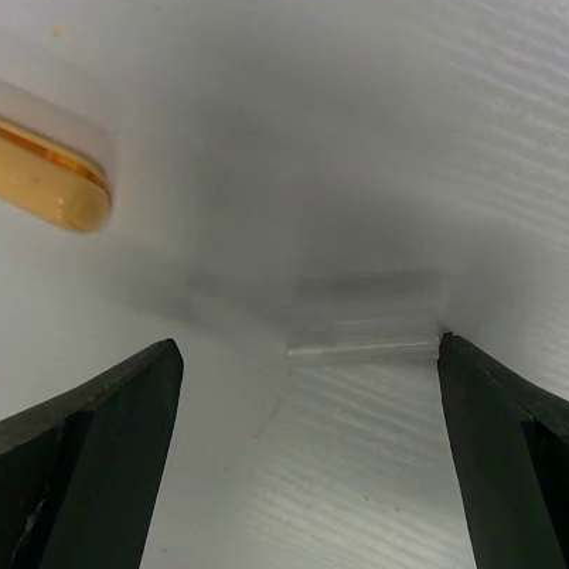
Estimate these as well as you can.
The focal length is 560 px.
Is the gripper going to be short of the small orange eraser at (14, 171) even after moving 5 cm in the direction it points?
No.
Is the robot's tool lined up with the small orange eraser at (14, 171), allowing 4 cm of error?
No.
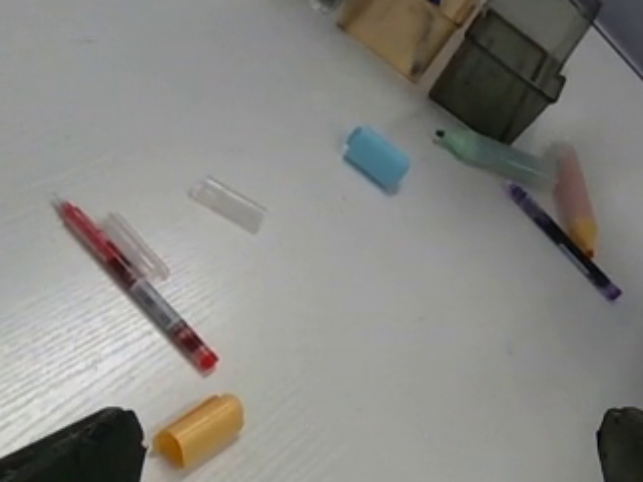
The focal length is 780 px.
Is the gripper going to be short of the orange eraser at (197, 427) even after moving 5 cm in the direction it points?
Yes.
